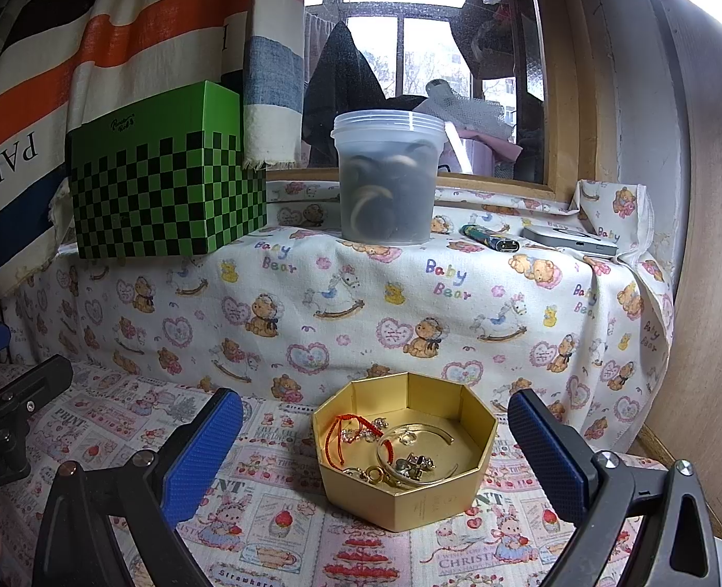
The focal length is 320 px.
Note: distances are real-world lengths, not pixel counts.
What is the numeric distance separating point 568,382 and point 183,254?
0.353 meters

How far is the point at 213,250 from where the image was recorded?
0.732 ft

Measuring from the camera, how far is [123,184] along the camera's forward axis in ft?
0.644

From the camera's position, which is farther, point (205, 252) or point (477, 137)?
point (477, 137)

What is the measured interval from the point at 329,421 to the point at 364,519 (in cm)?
8.0

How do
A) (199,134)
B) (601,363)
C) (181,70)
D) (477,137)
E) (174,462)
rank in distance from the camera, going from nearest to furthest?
(174,462) → (199,134) → (601,363) → (181,70) → (477,137)

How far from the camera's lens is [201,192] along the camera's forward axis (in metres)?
0.198

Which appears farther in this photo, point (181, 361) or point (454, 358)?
point (181, 361)

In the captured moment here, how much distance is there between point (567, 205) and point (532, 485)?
1.086ft

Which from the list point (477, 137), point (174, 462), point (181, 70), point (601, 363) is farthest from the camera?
point (477, 137)

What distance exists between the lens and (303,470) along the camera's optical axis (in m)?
0.197

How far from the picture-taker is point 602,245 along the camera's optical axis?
0.238m

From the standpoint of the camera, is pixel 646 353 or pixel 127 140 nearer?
pixel 127 140

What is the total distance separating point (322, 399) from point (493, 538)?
18.4 centimetres

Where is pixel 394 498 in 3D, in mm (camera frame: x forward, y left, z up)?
(137, -16, -103)

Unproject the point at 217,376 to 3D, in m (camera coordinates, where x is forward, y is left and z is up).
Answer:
(0.276, 0.137, -0.079)

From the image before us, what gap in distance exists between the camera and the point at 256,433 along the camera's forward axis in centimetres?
23.0

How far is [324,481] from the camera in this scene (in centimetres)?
16.5

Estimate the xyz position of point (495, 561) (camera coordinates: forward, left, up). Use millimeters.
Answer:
(117, -72, -148)

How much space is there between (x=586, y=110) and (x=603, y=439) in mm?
407

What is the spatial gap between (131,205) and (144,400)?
179 millimetres

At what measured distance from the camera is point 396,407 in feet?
0.851

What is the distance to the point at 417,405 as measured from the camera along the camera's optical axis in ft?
0.842
